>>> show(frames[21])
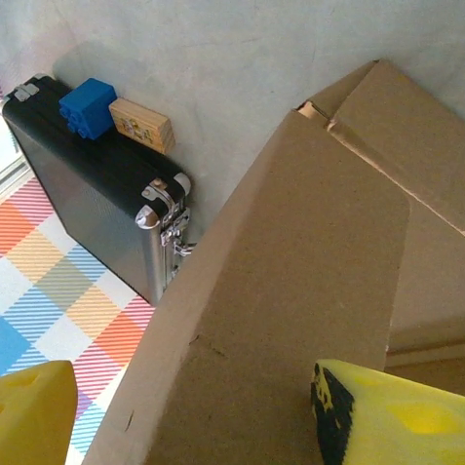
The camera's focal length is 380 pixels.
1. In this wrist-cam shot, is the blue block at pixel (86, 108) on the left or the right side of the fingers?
left
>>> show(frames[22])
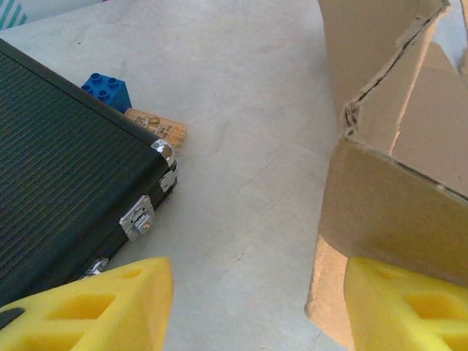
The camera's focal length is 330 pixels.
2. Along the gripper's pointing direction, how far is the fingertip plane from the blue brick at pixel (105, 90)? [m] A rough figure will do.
0.21 metres
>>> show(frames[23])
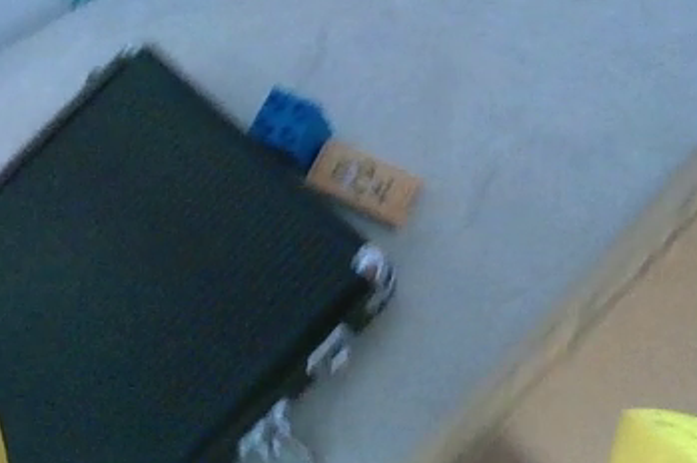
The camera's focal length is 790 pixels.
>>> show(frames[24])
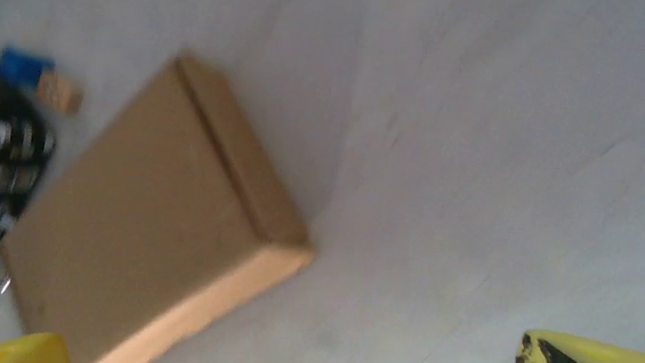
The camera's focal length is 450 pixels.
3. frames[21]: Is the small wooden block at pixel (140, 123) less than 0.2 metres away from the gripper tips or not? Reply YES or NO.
NO
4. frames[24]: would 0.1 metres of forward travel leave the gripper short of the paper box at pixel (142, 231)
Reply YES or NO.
YES
